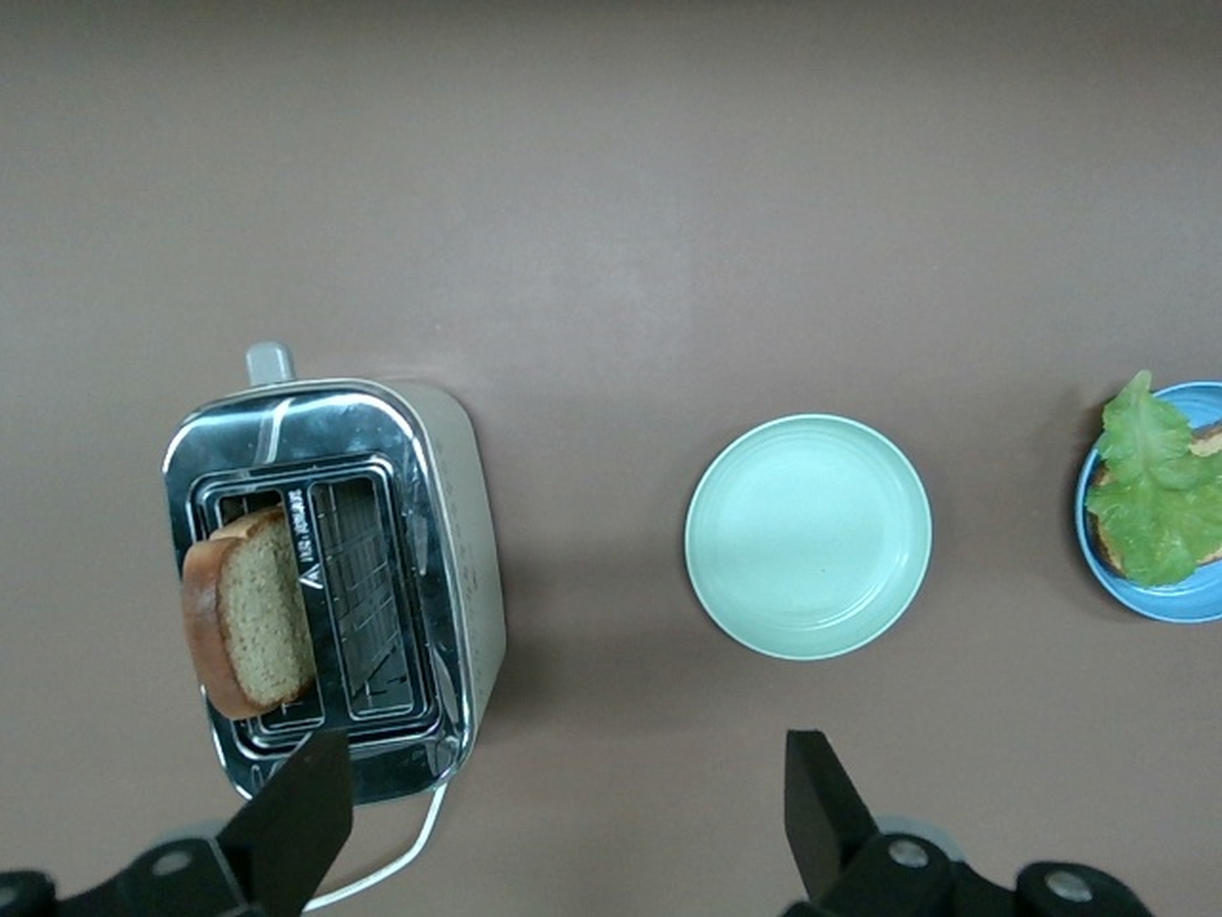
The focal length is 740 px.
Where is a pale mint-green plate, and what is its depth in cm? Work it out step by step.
Location: (808, 533)
Edges: (684, 537), (930, 537)
Apparent size = 930 - 684 = 246 px
Actual size ≈ 20.0 cm
Depth = focal length · actual size / apparent size = 740 · 20.0 / 246 = 60.2 cm
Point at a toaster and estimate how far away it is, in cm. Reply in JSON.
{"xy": [447, 574], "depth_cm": 42.0}
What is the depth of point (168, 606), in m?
0.596
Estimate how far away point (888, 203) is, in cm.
58.6
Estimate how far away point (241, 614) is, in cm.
38.6
